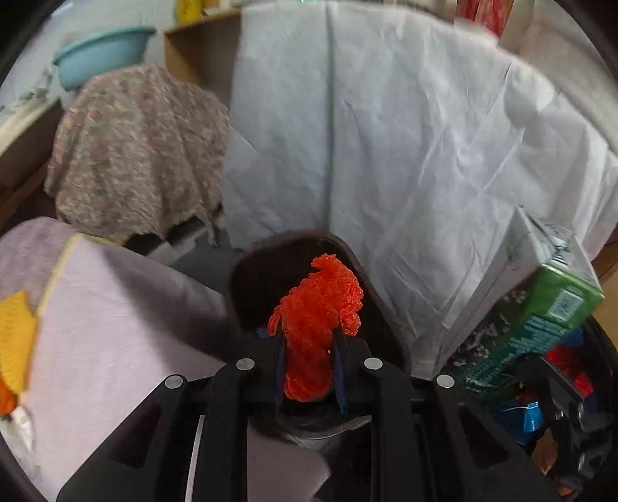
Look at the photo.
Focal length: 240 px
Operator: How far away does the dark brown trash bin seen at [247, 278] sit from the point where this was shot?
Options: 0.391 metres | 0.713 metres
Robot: 0.391 metres
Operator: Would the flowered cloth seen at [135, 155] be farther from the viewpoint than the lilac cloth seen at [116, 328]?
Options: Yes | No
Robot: Yes
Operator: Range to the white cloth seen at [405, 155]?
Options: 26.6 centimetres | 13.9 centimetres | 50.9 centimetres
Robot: 26.6 centimetres
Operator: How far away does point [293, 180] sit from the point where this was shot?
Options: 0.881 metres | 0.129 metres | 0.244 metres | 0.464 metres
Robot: 0.464 metres
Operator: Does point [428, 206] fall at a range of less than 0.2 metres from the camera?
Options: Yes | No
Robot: No
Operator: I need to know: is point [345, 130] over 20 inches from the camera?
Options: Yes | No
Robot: No
